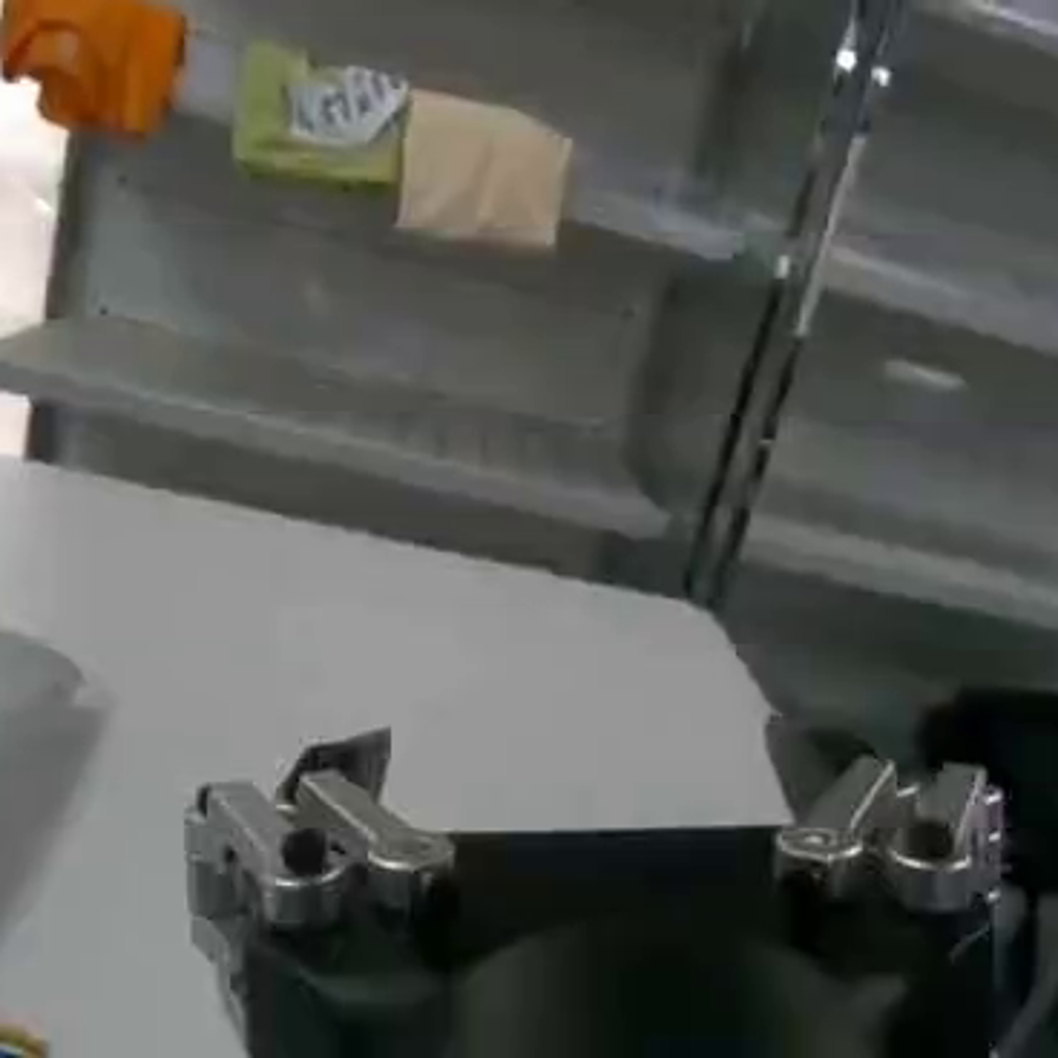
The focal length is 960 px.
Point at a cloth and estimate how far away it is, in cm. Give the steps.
Location: (107, 93)
Edges: (0, 54), (177, 71)
Size in pixels = sqrt((177 - 0)^2 + (71 - 54)^2) = 178 px
Physical size ≈ 18.9 cm
Depth = focal length * physical size / size in pixels = 960 * 18.9 / 178 = 101.9 cm
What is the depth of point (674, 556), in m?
1.235
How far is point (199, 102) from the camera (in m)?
1.081
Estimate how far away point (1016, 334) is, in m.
1.266
